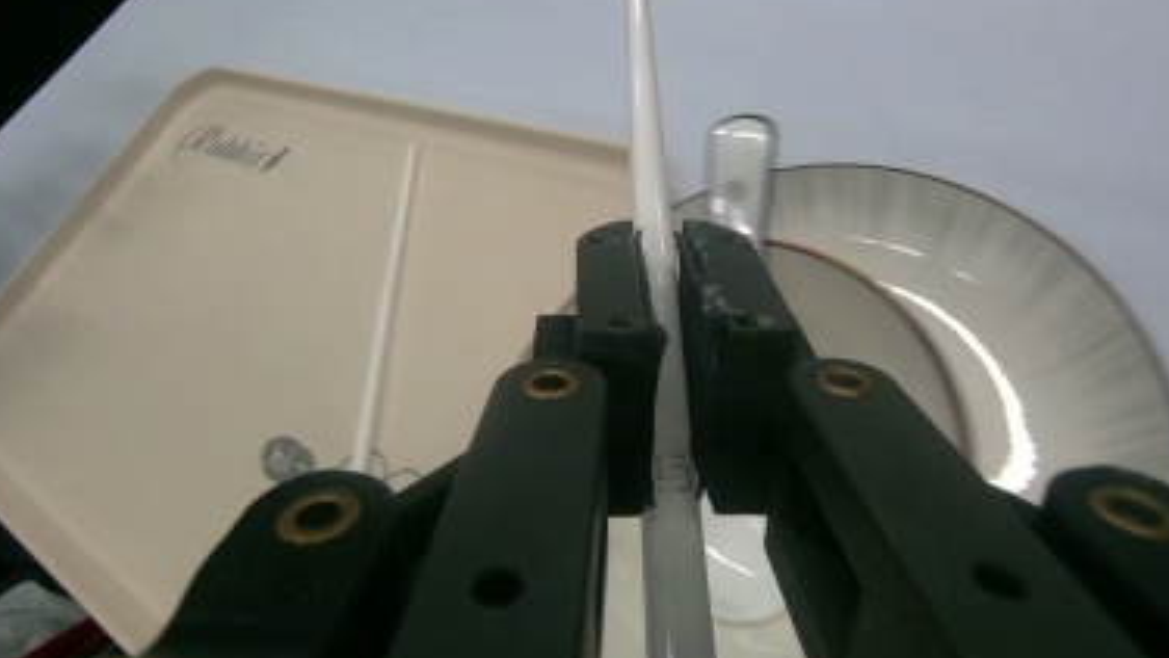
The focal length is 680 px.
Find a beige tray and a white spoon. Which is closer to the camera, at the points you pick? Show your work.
Beige tray: pixel (148, 385), depth ~ 34.0 cm
White spoon: pixel (740, 157), depth ~ 17.5 cm
Comparison: 17.5 < 34.0
Closer: white spoon
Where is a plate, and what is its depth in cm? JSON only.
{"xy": [1036, 338], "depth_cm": 19.8}
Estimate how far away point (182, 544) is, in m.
0.285
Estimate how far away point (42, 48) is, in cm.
64.4
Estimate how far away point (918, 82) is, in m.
0.273
